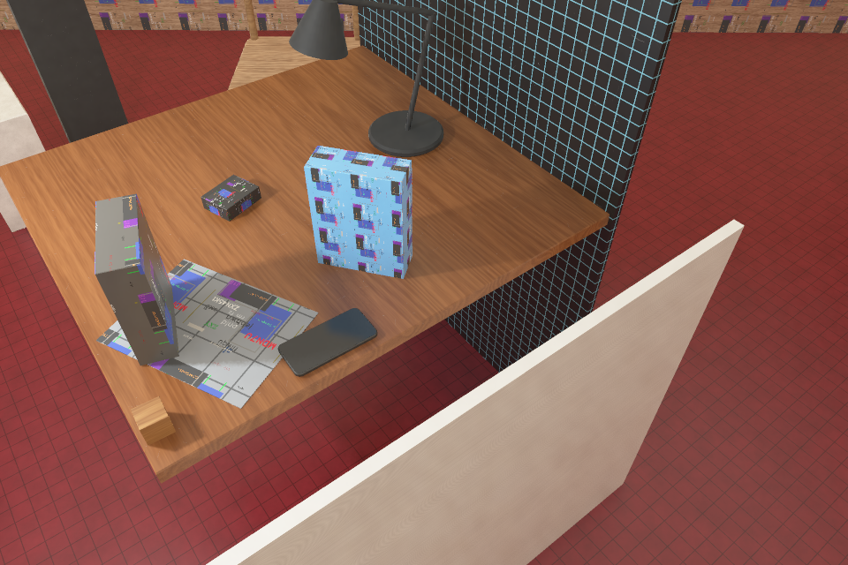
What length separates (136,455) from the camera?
1766mm

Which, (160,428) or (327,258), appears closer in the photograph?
(160,428)

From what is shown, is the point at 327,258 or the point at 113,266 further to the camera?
the point at 327,258

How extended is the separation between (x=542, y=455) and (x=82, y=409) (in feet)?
4.50

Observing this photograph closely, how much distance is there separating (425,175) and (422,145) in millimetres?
84

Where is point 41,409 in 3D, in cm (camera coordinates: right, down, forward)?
(-107.5, 35.6, 186.4)

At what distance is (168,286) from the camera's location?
1.11m

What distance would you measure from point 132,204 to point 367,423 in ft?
3.38

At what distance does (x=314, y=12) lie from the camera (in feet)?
3.87

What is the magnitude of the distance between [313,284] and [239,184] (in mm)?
298

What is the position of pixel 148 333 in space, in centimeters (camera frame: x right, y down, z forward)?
(-41.0, 7.6, 98.9)

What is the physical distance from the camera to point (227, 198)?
1274 millimetres

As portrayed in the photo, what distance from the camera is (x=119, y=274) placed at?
2.949 ft

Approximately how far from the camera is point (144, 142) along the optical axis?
1.45 m

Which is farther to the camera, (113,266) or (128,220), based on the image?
(128,220)

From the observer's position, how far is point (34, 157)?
141.1 centimetres

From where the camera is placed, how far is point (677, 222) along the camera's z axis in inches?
96.33
